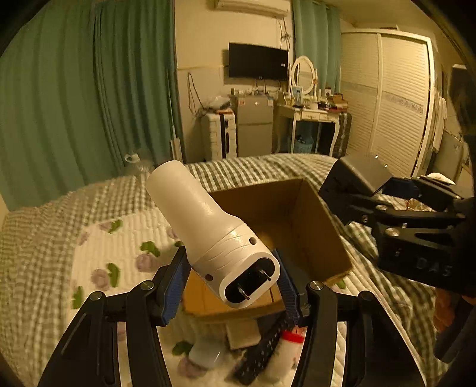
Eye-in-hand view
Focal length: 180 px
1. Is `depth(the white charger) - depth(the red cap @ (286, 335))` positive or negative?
negative
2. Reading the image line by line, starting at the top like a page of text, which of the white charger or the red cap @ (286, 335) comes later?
the red cap
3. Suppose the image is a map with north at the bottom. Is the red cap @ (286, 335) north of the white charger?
yes
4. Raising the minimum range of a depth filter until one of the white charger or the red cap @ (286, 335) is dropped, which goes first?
the white charger
